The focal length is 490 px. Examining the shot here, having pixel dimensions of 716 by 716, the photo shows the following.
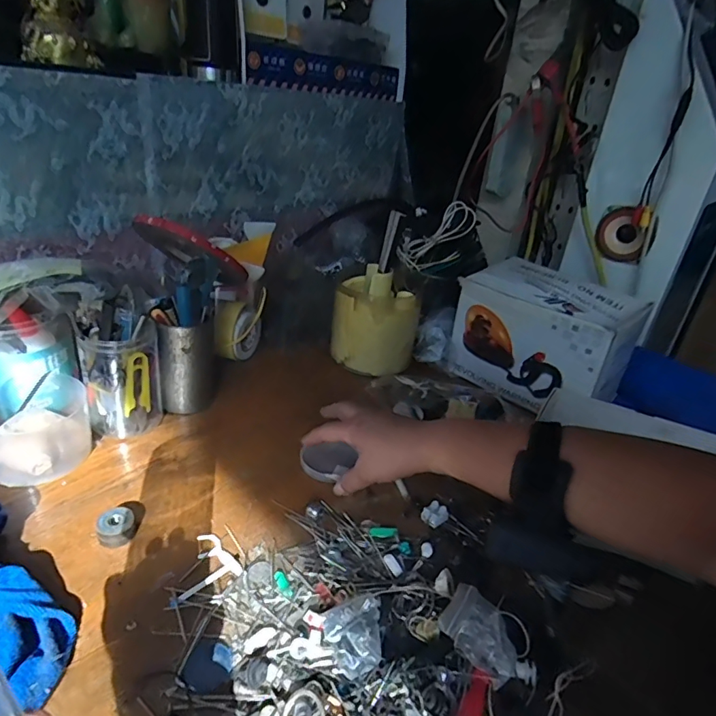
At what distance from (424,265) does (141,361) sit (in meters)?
0.41

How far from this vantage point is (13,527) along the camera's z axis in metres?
0.41

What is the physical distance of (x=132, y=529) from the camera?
40.6 cm

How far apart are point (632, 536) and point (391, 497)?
8.90 inches

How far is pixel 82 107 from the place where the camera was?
1.724ft

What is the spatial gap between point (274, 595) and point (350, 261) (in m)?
0.54

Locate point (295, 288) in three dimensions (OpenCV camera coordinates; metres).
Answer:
(-0.097, -0.107, 0.753)

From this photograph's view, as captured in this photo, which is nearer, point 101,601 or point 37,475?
point 101,601

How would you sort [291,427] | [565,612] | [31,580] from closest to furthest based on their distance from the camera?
[31,580] → [565,612] → [291,427]

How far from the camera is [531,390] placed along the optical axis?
0.62m

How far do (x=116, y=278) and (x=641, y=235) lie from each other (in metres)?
0.67

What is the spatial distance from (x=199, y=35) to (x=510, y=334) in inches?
21.30

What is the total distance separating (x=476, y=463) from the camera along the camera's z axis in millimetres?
362

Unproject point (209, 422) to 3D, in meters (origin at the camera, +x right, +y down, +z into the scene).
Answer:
(-0.170, 0.074, 0.557)

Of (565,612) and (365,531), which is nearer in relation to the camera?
(565,612)

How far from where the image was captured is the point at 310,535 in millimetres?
425

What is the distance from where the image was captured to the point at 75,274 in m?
0.45

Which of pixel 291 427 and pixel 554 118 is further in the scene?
pixel 554 118

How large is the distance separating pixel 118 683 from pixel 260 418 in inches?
11.75

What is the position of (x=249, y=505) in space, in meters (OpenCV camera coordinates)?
(-0.102, 0.138, 0.456)

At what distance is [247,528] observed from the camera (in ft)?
1.42

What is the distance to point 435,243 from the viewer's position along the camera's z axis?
0.69 meters

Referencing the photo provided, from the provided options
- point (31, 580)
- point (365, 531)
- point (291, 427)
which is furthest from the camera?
point (291, 427)
